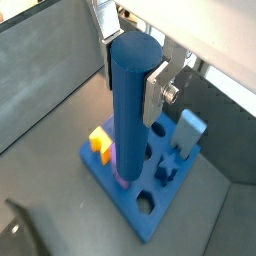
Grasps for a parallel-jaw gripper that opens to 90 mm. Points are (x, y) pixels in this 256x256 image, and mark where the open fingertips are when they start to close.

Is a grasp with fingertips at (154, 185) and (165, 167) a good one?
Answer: No

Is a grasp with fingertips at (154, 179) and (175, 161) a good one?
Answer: Yes

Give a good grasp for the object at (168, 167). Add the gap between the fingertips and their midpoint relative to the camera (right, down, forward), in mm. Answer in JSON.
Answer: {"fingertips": [[153, 159], [177, 181]], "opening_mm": 64, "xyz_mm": [95, 75, 365]}

